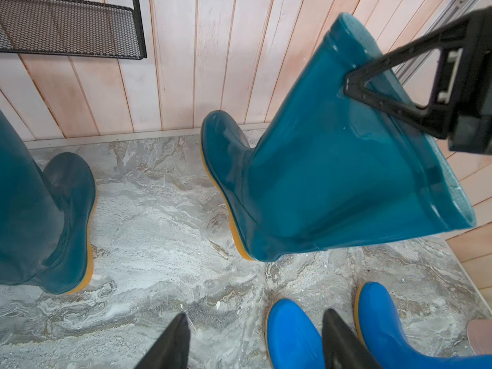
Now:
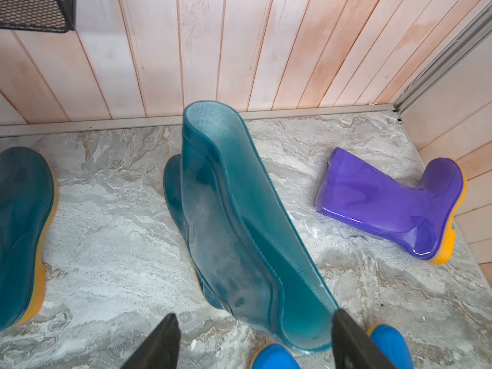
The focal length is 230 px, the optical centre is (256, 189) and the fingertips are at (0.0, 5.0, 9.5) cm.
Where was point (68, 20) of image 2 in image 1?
[141, 50]
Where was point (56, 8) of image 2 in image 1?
[132, 44]
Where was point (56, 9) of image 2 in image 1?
[131, 44]
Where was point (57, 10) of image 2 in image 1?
[132, 45]
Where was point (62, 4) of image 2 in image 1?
[139, 39]
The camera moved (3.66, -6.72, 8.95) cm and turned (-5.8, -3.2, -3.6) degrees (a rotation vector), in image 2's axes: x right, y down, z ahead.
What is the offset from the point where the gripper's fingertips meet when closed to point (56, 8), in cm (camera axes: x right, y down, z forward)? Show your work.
Match in image 1: (132, 44)
Lens distortion: small
Without the rotation = (132, 44) rotated by (5.8, 3.2, 3.6) degrees = (150, 6)
Shift in x = 150 - 56 = 94 px
Pixels from centre = 150 - 256 = -106 px
Depth = (focal length × move right - pixels from centre × move ahead) / shift = (230 × 3.66 - (-106) × 8.95) / 94 = (841.8 - (-948.7)) / 94 = 1790.5 / 94 = 19.0 cm
Right of the camera ≈ -16.5 cm
Down from the camera ≈ -14.0 cm
From the fingertips = (right, down, depth) - fingertips = (-16.5, -14.0, 19.0) - (0.0, 5.0, 9.5) = (-16.5, -19.0, 9.5) cm
Between the fingers? no
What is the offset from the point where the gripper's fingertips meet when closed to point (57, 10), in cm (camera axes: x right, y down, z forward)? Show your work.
Match in image 1: (132, 45)
Lens distortion: small
Without the rotation = (132, 45) rotated by (5.8, 3.2, 3.6) degrees = (150, 7)
Shift in x = 150 - 57 = 93 px
Pixels from centre = 150 - 256 = -106 px
Depth = (focal length × move right - pixels from centre × move ahead) / shift = (230 × 3.66 - (-106) × 8.95) / 93 = (841.8 - (-948.7)) / 93 = 1790.5 / 93 = 19.3 cm
Right of the camera ≈ -16.7 cm
Down from the camera ≈ -14.2 cm
From the fingertips = (right, down, depth) - fingertips = (-16.7, -14.2, 19.3) - (0.0, 5.0, 9.5) = (-16.7, -19.2, 9.8) cm
Between the fingers? no
